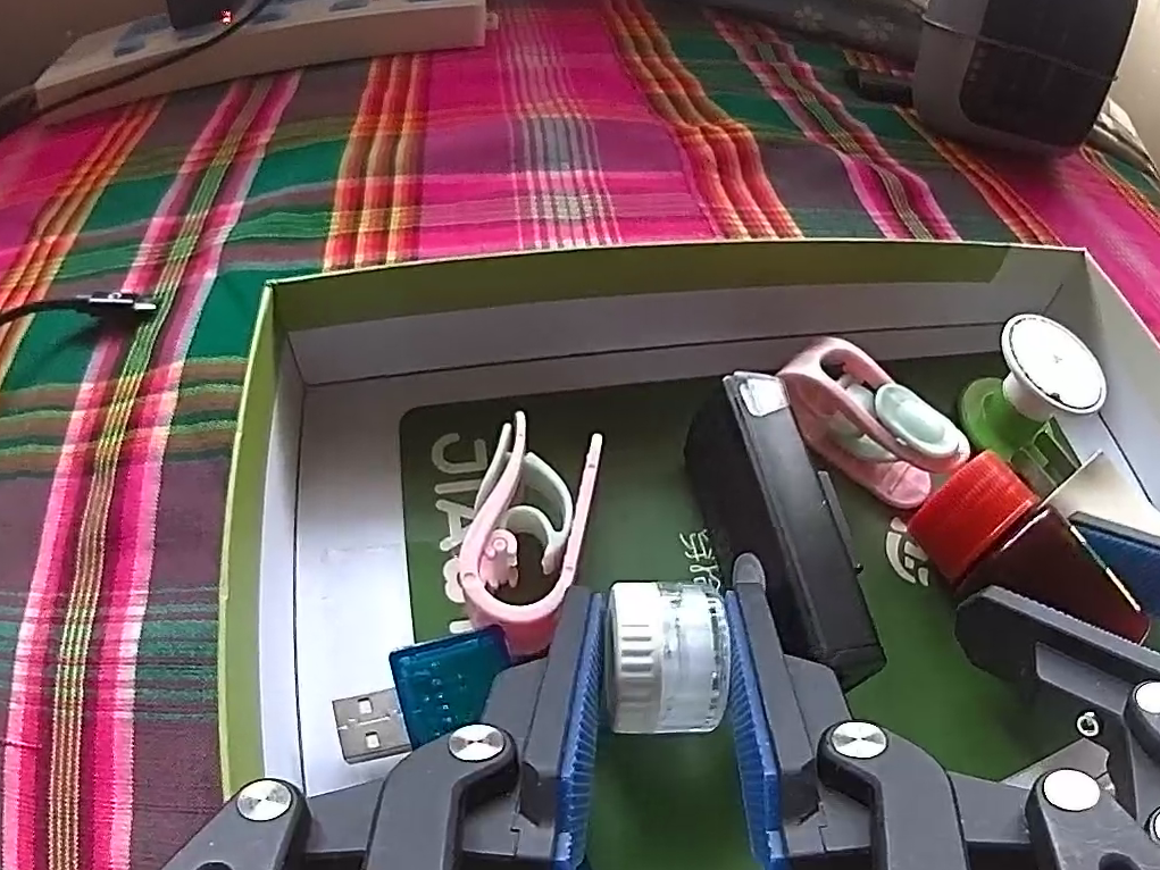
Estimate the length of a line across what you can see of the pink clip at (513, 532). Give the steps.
Physical span ≈ 2.1 cm
Edge pixels: (473, 520), (580, 552)
Apparent span = √((580 - 473)² + (552 - 520)²) = 112 px
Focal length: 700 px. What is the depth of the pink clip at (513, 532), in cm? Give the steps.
Depth = focal length × physical span / apparent span = 700 × 2.1 / 112 = 13.1 cm
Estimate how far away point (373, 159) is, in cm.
23.0
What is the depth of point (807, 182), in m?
0.260
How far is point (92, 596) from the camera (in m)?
0.120
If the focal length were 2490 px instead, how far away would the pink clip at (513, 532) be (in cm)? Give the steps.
Depth = focal length × physical span / apparent span = 2490 × 2.1 / 112 = 46.7 cm
